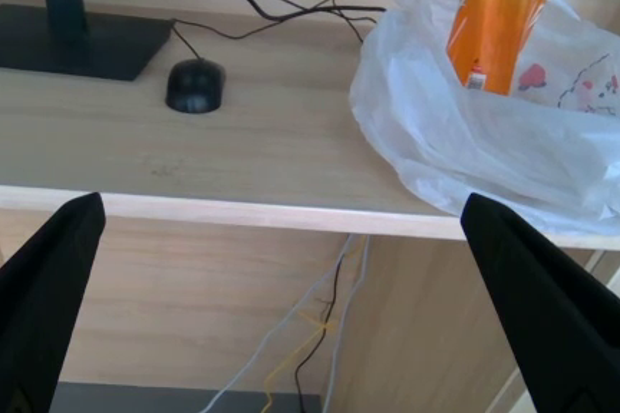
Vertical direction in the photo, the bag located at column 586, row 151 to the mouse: up.
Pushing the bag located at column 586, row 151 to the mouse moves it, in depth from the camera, farther
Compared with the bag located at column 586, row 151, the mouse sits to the left in the photo.
